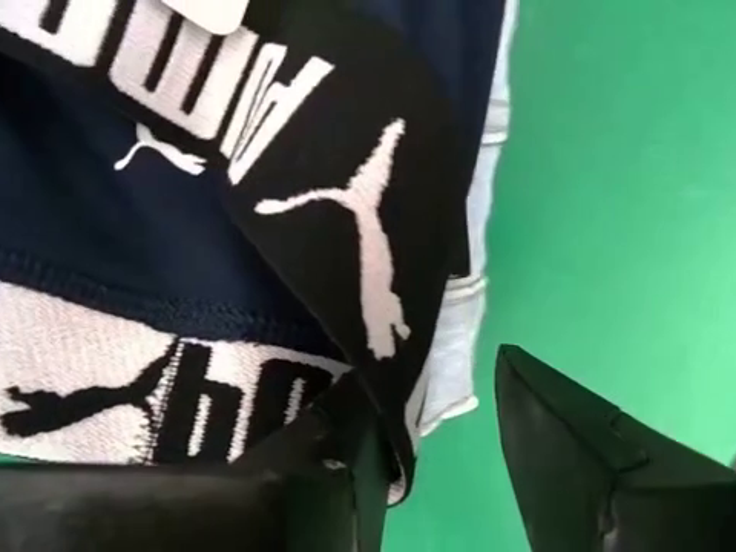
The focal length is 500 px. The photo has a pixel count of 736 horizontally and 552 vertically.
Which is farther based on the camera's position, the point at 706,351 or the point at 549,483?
the point at 706,351

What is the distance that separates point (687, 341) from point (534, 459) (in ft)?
0.478

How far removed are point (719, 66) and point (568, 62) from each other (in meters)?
0.053

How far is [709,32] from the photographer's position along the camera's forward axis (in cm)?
16.4

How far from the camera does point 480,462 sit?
20.0cm

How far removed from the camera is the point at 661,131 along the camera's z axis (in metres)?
0.171

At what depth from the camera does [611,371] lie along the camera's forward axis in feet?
0.626

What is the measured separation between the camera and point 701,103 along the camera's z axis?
0.168 metres

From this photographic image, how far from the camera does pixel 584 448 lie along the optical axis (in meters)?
0.062

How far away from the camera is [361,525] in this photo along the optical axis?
6.7 centimetres

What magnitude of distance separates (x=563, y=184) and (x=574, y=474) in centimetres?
13.2

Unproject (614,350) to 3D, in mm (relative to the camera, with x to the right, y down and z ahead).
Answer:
(96, 29, 189)

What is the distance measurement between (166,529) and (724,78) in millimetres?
209

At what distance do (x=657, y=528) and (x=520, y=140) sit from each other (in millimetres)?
146

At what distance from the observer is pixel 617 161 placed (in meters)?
0.173

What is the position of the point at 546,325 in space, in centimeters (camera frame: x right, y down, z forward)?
(6.8, 1.9, 18.7)

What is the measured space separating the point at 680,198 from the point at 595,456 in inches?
6.01

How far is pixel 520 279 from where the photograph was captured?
18.3 cm

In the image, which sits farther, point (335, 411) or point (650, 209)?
point (650, 209)

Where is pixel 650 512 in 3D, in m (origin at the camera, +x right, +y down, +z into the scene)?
(0.029, 0.024, 0.049)

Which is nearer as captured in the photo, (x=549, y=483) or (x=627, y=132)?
(x=549, y=483)
